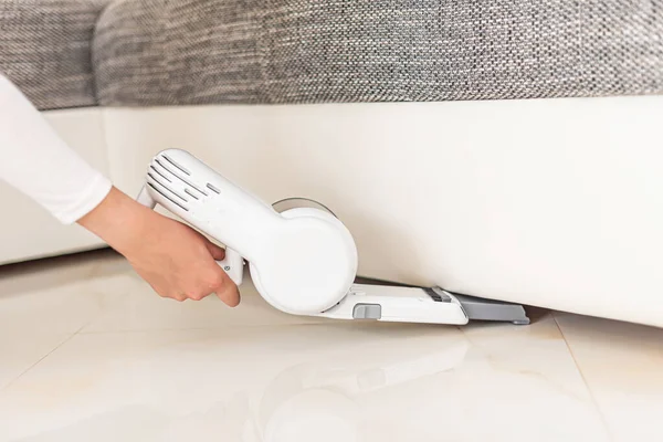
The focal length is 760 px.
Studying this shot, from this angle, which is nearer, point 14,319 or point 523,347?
point 523,347

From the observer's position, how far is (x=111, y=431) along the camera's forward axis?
0.71 m

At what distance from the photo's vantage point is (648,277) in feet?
2.53

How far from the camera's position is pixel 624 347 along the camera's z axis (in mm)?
854

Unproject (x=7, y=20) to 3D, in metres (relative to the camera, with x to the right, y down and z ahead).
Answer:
(-0.52, -0.32, 1.23)

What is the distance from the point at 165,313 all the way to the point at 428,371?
431 mm

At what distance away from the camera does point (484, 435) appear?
670 mm

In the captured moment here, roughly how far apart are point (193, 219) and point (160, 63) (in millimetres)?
454

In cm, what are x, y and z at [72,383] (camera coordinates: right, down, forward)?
(-28, 18, 83)

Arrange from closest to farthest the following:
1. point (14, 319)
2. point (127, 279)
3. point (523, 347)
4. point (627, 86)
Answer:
point (627, 86), point (523, 347), point (14, 319), point (127, 279)

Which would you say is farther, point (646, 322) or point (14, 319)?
point (14, 319)

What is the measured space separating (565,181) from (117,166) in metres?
0.86

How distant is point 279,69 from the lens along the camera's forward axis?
1007 mm

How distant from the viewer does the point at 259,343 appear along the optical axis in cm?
92

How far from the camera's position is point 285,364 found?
0.85 m

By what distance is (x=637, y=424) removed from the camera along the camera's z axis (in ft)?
2.23

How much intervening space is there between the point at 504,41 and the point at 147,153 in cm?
71

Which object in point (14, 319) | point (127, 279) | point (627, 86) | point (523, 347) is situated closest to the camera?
point (627, 86)

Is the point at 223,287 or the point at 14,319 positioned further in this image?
the point at 14,319

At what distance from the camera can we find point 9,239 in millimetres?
1291

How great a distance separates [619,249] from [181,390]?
476 mm

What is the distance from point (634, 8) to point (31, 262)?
115 centimetres

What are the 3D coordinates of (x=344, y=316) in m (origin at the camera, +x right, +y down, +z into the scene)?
(0.01, 0.11, 0.89)
